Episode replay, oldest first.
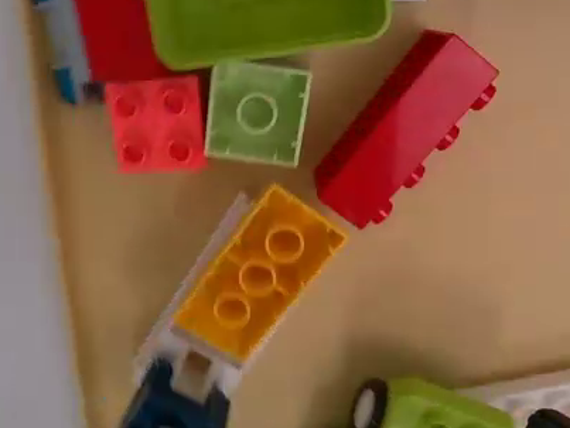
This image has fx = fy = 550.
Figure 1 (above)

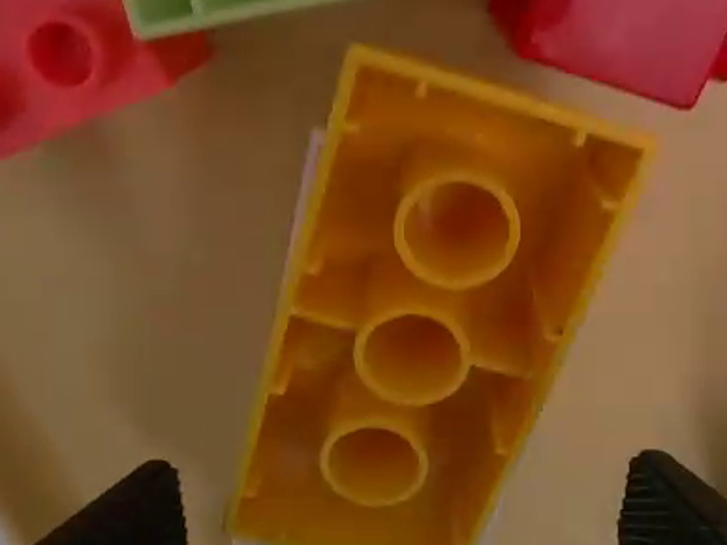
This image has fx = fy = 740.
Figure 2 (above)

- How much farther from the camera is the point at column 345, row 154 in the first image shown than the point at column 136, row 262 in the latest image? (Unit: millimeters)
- 70 mm
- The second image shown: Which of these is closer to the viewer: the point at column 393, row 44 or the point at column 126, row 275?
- The point at column 393, row 44
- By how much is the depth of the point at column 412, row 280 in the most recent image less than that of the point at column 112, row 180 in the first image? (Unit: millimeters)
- 137 mm
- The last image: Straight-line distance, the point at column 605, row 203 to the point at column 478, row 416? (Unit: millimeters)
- ~33 mm
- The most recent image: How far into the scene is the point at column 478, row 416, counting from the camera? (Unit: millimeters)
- ~93 mm
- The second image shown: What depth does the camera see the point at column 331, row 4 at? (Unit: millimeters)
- ~101 mm
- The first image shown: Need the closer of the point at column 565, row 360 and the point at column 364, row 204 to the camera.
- The point at column 364, row 204
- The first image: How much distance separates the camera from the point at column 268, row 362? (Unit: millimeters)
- ~251 mm
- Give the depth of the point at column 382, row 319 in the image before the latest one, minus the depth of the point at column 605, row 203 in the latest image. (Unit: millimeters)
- 167 mm
